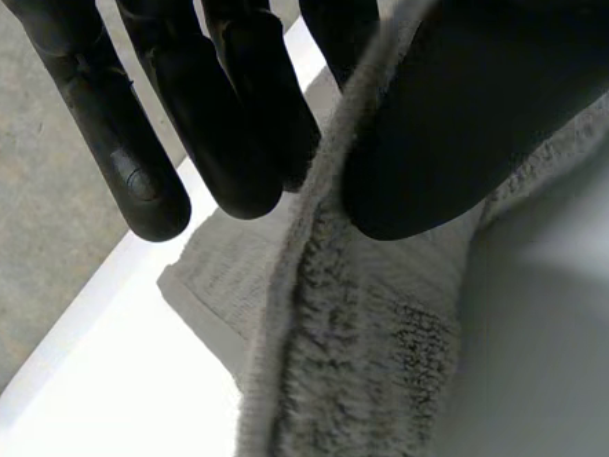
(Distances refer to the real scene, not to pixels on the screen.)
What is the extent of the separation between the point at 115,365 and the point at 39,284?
0.264 metres

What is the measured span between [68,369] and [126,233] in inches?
7.98

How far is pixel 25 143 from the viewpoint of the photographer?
0.614 metres

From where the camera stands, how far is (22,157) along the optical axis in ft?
2.018

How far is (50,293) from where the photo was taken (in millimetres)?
656

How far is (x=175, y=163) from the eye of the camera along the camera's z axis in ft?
2.244

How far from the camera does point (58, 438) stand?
1.410 ft

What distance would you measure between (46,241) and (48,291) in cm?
6.1

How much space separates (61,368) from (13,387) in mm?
131

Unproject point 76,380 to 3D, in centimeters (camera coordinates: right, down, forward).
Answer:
(-20.5, 13.7, 48.7)

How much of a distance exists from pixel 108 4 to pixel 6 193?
0.811ft

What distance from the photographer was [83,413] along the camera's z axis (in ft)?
1.406

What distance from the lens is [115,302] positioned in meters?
0.552

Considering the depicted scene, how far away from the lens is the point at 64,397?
1.581 feet

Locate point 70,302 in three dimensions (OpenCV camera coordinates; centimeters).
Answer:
(-28.6, 9.0, 66.5)

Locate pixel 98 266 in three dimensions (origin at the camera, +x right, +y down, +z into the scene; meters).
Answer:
(-0.255, 0.047, 0.671)

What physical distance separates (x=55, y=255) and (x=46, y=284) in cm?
3.7

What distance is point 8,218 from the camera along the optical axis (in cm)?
62.1
